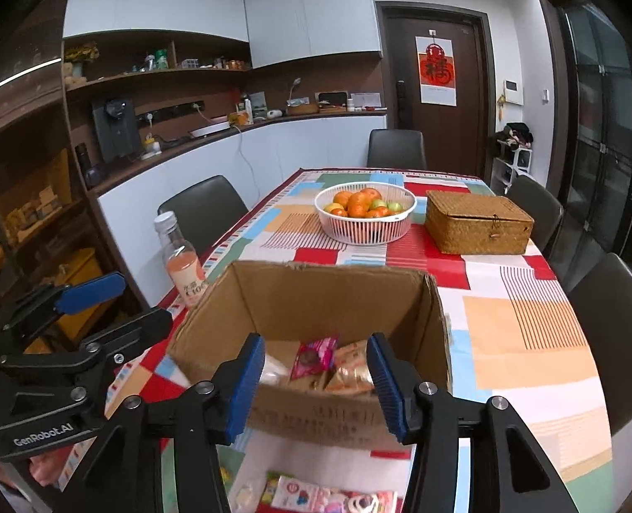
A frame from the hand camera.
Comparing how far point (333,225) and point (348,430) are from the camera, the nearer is point (348,430).
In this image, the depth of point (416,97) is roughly 73.0 in.
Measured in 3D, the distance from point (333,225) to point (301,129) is 63.9 in.
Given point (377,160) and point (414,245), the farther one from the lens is point (377,160).
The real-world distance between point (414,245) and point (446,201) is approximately 5.1 in.
